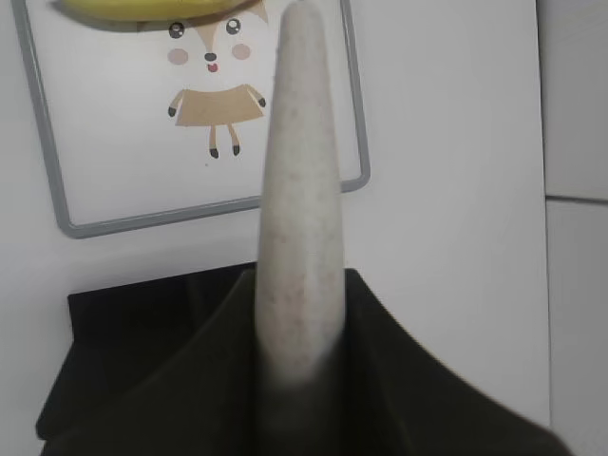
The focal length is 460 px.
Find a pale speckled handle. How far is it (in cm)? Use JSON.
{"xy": [300, 266], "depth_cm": 8.7}
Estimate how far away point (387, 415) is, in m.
0.062
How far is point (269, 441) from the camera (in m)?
0.086
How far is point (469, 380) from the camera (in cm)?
42.0
